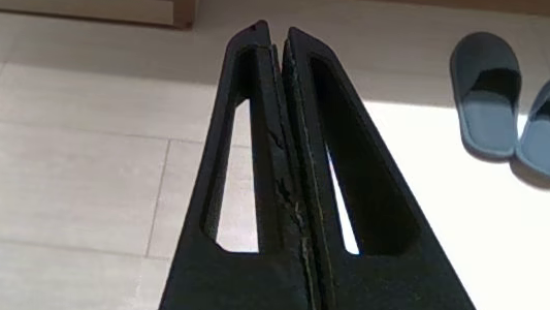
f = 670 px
depth reading for pixel (x=161, y=54)	108 cm.
depth reading for pixel (x=504, y=106)	106 cm.
depth reading for pixel (x=91, y=68)	105 cm.
depth reading for pixel (x=136, y=151)	95 cm.
depth reading for pixel (x=120, y=303)	80 cm.
depth reading for pixel (x=411, y=6)	123 cm.
pixel (x=111, y=119) distance to camera	98 cm.
